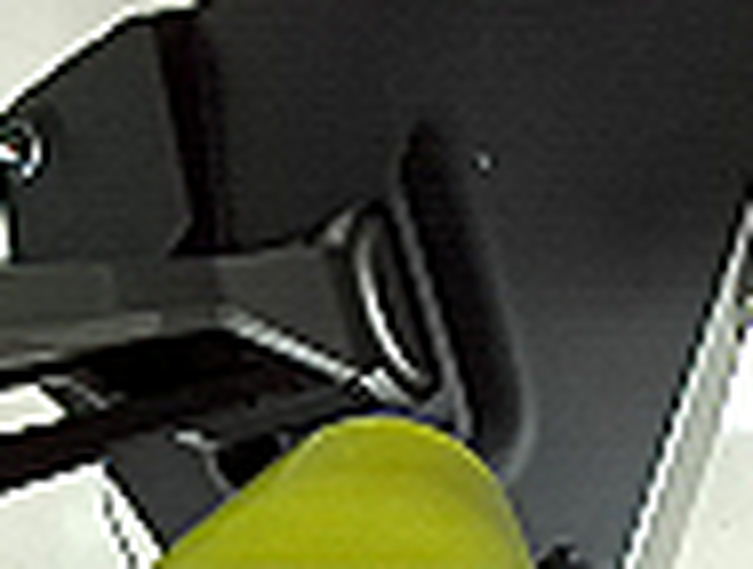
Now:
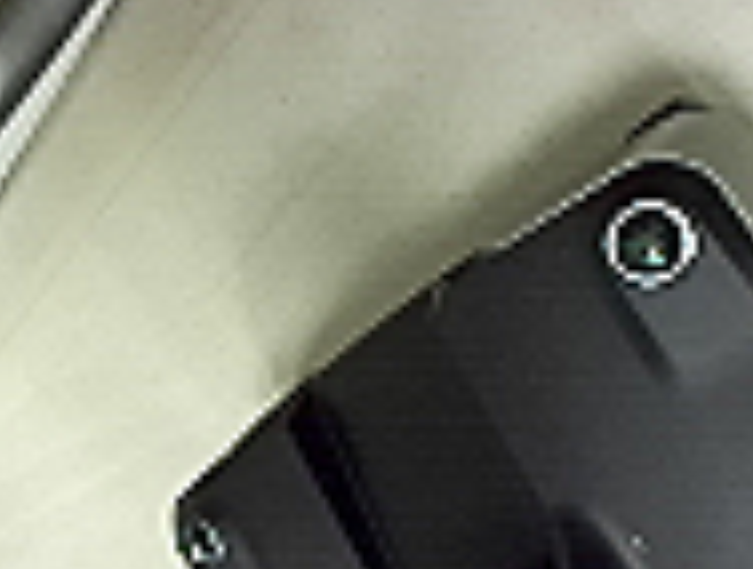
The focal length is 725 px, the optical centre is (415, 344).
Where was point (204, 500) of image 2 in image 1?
[39, 106]
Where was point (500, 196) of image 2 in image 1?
out of view
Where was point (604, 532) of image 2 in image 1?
[451, 154]
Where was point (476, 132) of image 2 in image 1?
out of view
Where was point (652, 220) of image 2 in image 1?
out of view
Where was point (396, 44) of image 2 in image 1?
out of view
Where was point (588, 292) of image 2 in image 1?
out of view
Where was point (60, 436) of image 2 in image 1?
out of view
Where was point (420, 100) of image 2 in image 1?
out of view
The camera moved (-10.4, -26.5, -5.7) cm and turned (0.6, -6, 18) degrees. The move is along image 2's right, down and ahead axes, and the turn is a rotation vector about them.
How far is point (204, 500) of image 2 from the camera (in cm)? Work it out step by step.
Match in image 1: (39, 106)
Lens distortion: small
With the camera's turn undone = (39, 106) rotated by (-0.6, 6, -18) degrees = (81, 236)
Disparity in y = 236 - 500 = -264 px
Pixels from centre = 236 - 344 = -108 px
Depth = (focal length * move down - pixels from centre * move ahead) / disparity = (725 * (-26.5) - (-108) * (-5.7)) / (-264) = (-19212.5 - 615.6) / (-264) = -19828.1 / (-264) = 75.1 cm
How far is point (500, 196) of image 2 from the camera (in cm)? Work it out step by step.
Match in image 1: out of view, so can't triangulate
Estimated depth ≈ 79.5 cm
